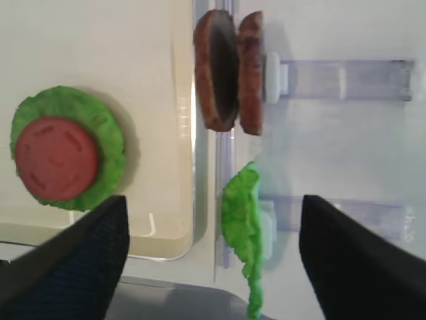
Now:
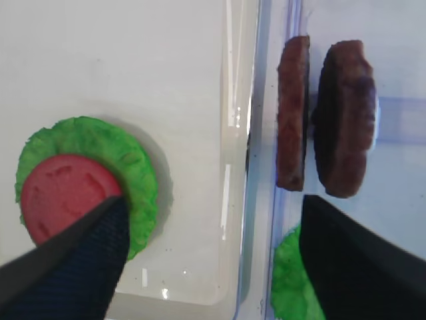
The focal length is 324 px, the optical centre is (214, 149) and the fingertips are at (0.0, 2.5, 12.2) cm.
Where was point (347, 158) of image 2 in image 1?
[245, 99]
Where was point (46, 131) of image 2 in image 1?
[31, 99]
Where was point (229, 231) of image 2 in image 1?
[188, 177]
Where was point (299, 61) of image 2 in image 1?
[206, 26]
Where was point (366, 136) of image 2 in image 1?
[255, 81]
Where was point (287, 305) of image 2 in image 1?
[236, 234]
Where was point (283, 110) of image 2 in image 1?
[197, 65]
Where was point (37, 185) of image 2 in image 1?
[27, 142]
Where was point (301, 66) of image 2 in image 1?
[207, 30]
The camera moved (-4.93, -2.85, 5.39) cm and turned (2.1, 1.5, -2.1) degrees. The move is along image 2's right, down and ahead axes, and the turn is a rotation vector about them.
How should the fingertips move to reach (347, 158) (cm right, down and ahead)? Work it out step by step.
Match in image 1: (245, 99)
Lens distortion: small
Corrected for the turn = (245, 99) rotated by (-2.1, -1.5, 2.1) degrees = (238, 112)
Shift in x = 238 - 347 = -109 px
Pixels from centre = 238 - 214 = 24 px
Depth = (focal length × move right - pixels from centre × move ahead) / shift = (324 × (-4.93) - 24 × 5.39) / (-109) = (-1597.32 - 129.36) / (-109) = -1726.68 / (-109) = 15.8 cm
Right of the camera = (x - centre x) × depth / focal length = (347 - 214) × 15.8 / 324 = 6.5 cm
Down from the camera = (y - centre y) × depth / focal length = (158 - 149) × 15.8 / 324 = 0.4 cm
Offset = (right, down, depth) - fingertips = (6.5, 0.4, 15.8) - (0.0, 2.5, 12.2) = (6.5, -2.1, 3.6) cm
Would the fingertips close on that exact spot? no
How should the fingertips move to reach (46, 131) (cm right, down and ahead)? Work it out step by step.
Match in image 1: (31, 99)
Lens distortion: small
Corrected for the turn = (31, 99) rotated by (-2.1, -1.5, 2.1) degrees = (22, 104)
Shift in y = 104 - 131 = -27 px
Pixels from centre = 104 - 149 = -45 px
Depth = (focal length × move down - pixels from centre × move ahead) / shift = (324 × (-2.85) - (-45) × 5.39) / (-27) = (-923.4 - (-242.55)) / (-27) = -680.85 / (-27) = 25.2 cm
Right of the camera ≈ -12.9 cm
Down from the camera ≈ -1.4 cm
Offset = (right, down, depth) - fingertips = (-12.9, -1.4, 25.2) - (0.0, 2.5, 12.2) = (-12.9, -3.9, 13.0) cm
Would the fingertips close on that exact spot? no
